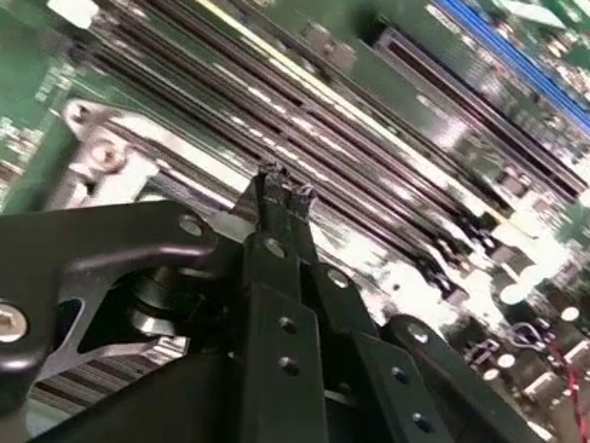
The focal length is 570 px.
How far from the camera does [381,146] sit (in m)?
0.183

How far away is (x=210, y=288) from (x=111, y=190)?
70mm

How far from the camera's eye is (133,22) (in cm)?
15.0

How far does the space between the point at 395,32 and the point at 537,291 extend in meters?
0.121

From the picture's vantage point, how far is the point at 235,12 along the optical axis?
156 mm

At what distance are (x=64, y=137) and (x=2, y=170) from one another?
0.075 feet

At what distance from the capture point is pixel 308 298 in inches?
4.73

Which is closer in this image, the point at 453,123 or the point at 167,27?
the point at 167,27

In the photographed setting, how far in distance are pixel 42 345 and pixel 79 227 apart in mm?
30

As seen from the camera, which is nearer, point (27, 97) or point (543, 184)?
point (27, 97)

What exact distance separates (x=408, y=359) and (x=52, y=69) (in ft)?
0.407

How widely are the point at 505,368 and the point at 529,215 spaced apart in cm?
6.9

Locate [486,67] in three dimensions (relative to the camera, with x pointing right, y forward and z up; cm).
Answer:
(5.7, 17.9, 4.6)

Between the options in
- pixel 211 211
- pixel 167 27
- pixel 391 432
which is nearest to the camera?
pixel 391 432

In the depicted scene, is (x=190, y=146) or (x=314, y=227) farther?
(x=314, y=227)

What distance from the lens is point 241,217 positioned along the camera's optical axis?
15.5 centimetres

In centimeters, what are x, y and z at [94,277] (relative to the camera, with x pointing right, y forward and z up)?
(-3.4, 9.2, -0.9)

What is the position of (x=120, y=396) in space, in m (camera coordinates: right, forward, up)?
(-0.024, 0.074, -0.024)

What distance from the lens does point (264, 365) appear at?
82mm

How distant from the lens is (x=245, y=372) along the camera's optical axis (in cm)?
7.9

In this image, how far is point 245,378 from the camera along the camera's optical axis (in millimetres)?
78

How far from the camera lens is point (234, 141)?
0.172 m

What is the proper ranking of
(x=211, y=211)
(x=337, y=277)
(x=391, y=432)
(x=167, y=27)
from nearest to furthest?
(x=391, y=432) < (x=337, y=277) < (x=167, y=27) < (x=211, y=211)
